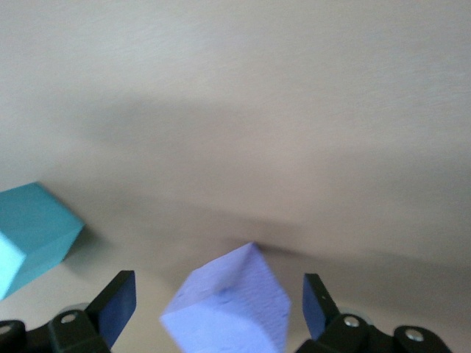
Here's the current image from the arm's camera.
(1) Which of the blue cube @ 40,229 or the purple block @ 231,305 has the larger y coordinate if y increases downward in the image?
Solution: the purple block
(2) Tap the blue cube @ 40,229 on its side nearest the purple block @ 231,305. Does it scoot right or left as the camera sees it?
Solution: left
(3) Sweeping across the picture rightward, which of the blue cube @ 40,229 or the purple block @ 231,305 gets touched last?
Solution: the purple block
